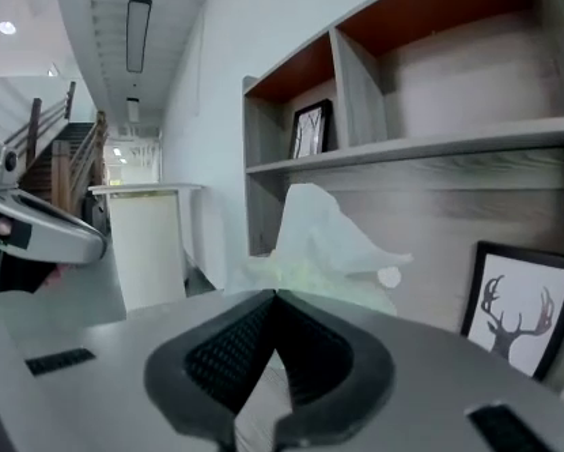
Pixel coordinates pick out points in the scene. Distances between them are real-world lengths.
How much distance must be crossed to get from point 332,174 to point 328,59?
24.1 centimetres

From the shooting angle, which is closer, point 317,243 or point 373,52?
point 317,243

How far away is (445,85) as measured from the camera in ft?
0.735

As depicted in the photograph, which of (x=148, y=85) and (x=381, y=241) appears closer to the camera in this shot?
(x=381, y=241)

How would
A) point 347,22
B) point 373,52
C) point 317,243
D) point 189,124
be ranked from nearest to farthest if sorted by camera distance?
point 317,243 → point 347,22 → point 373,52 → point 189,124

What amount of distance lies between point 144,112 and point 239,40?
13.402 feet

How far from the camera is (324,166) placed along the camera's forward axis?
39.3 cm

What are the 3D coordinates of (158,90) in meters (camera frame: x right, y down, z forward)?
(-2.180, -2.282, 2.751)

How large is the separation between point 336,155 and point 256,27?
785mm

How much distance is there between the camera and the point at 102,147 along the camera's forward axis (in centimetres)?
314.4

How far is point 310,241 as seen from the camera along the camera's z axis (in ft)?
0.439

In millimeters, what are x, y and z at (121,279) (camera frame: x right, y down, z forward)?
(-671, 249, 741)

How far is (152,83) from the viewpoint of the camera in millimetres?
2507

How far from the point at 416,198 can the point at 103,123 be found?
16.752ft

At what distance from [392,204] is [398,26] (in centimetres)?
30.4

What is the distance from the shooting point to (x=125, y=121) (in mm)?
3672

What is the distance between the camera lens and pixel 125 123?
3726mm

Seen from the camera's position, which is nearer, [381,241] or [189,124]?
[381,241]

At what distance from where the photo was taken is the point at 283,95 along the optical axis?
0.487m

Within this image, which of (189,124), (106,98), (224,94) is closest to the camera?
(224,94)

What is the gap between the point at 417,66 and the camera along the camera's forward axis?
0.808 feet

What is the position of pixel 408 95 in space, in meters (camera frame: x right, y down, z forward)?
(0.222, -0.216, 0.277)

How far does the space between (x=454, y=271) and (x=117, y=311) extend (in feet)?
8.802
